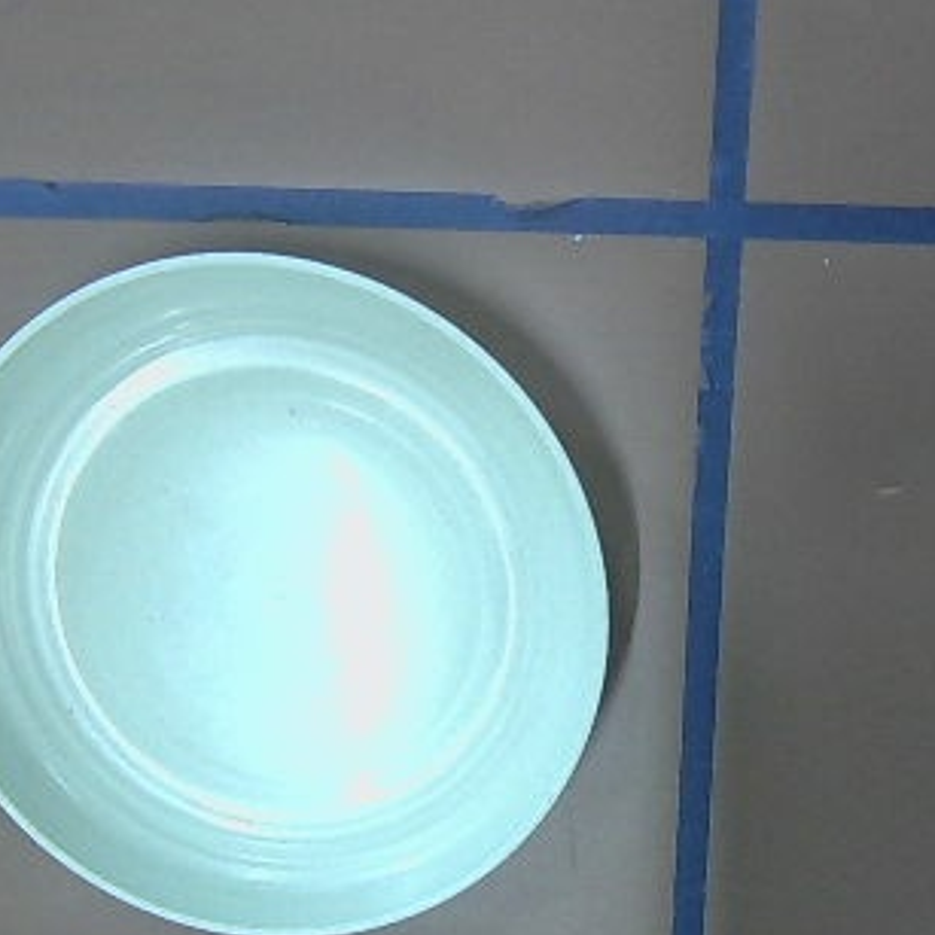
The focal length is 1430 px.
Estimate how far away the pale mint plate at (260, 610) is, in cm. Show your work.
True size ≈ 19.4 cm
Edges: (258, 257), (258, 933)
Size in the image = 933 - 257 = 676 px
Depth = focal length × true size / size in the image = 1430 × 19.4 / 676 = 41.0 cm
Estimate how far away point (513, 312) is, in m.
0.40
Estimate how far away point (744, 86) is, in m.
0.38
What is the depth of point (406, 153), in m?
0.39
